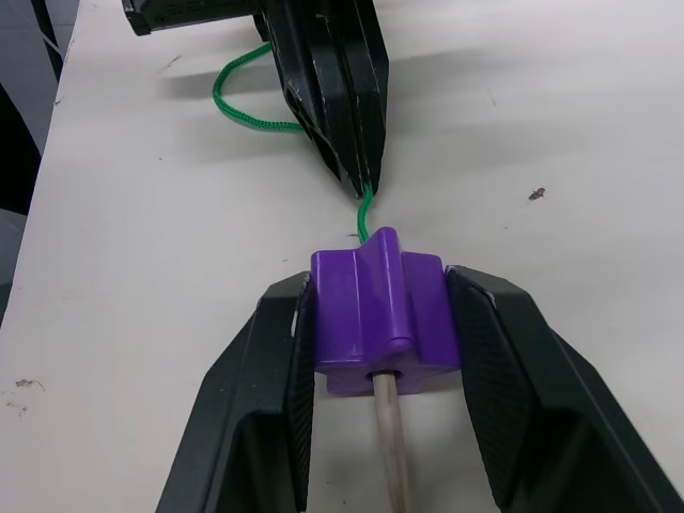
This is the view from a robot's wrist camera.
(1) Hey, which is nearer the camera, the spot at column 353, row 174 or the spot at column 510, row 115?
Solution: the spot at column 353, row 174
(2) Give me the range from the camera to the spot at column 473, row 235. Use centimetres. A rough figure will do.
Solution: about 12 centimeters
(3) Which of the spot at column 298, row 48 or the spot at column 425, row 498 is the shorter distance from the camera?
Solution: the spot at column 425, row 498
